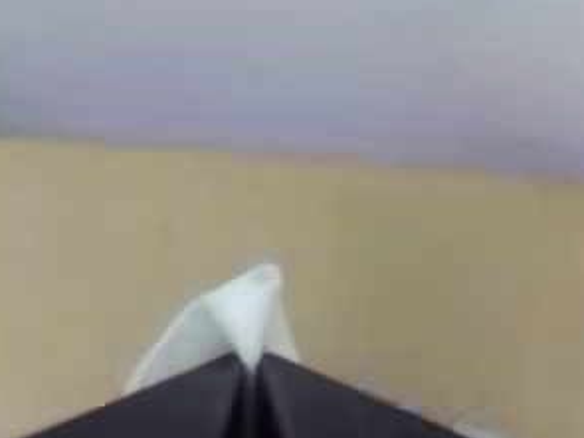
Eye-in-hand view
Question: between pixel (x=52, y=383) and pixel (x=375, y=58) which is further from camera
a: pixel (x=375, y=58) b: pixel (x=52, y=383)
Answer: a

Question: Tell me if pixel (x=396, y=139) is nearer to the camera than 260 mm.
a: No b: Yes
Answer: a

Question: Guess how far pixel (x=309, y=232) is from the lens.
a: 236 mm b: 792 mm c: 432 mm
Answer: c

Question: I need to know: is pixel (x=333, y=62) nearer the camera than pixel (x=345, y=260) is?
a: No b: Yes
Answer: a

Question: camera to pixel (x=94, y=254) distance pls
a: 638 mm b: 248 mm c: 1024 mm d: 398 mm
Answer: d

